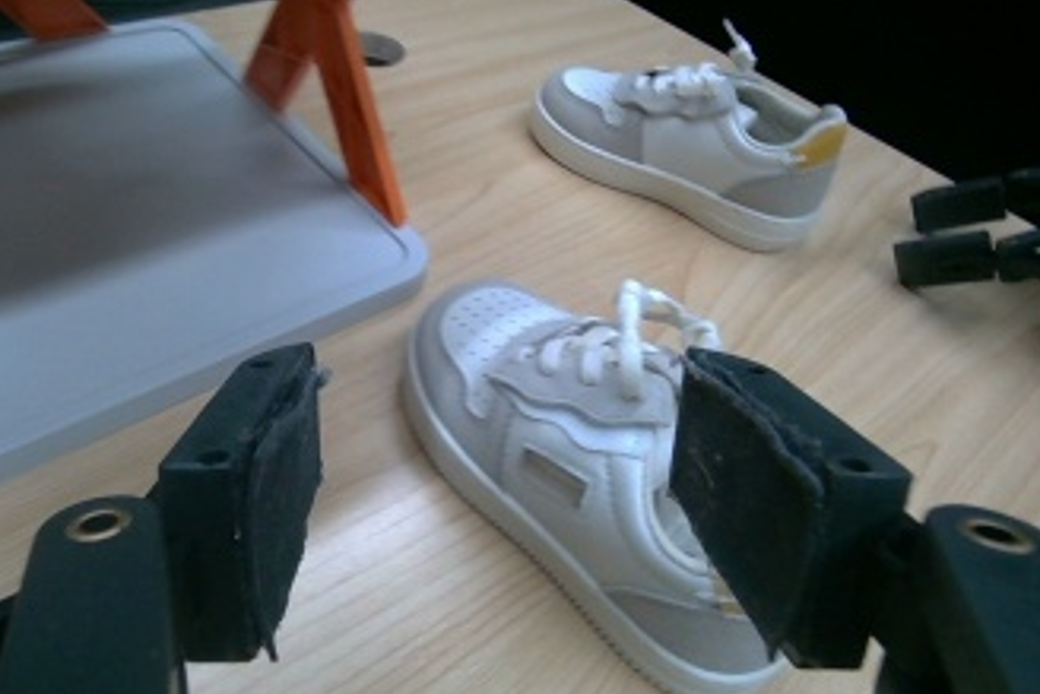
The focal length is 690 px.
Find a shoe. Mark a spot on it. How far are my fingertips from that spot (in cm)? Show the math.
Where the fingertips would meet: pixel (490, 404), depth: about 11.4 cm
Shoe: pixel (686, 134), depth: about 33.8 cm
Forward = object depth - fingertip depth = 33.8 - 11.4 = 22.4 cm
Right of the fingertips: about 11.6 cm
Down from the fingertips: about -11.8 cm
Straight-line distance = sqrt(forward^2 + right^2 + down^2) = sqrt(22.4^2 + 11.6^2 + (-11.8)^2) = 27.8 cm
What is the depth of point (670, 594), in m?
0.175
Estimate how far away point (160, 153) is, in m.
0.327
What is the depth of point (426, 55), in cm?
45.1
